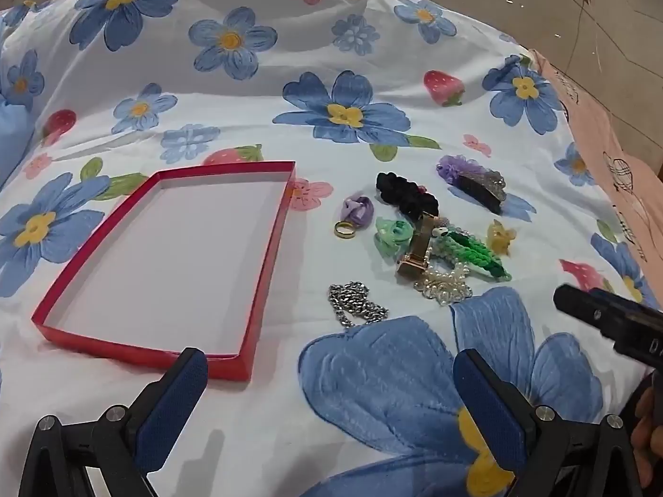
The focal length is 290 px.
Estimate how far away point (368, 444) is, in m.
0.140
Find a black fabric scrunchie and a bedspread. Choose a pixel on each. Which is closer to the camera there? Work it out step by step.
Black fabric scrunchie: pixel (401, 193), depth ≈ 34.2 cm
Bedspread: pixel (348, 459), depth ≈ 13.2 cm
Comparison: 13.2 < 34.2
Answer: bedspread
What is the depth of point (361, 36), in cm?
51.4
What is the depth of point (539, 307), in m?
0.229
